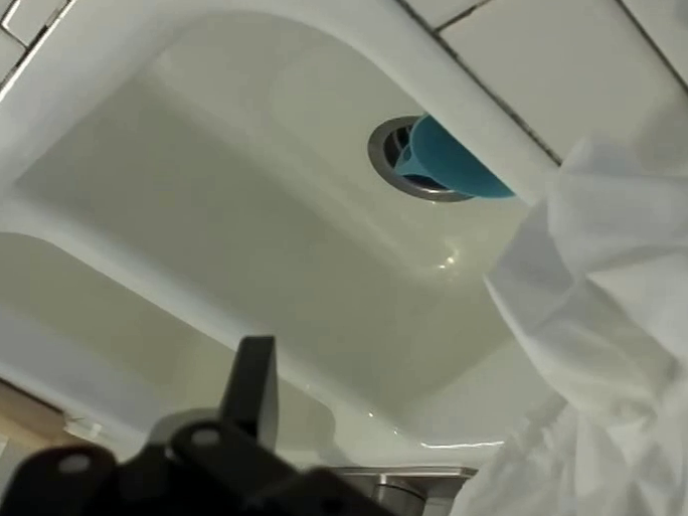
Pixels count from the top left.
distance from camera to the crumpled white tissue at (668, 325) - 157mm
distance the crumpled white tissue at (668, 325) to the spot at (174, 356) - 881mm
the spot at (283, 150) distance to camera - 699mm
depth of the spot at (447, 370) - 711mm
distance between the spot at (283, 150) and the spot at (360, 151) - 74mm
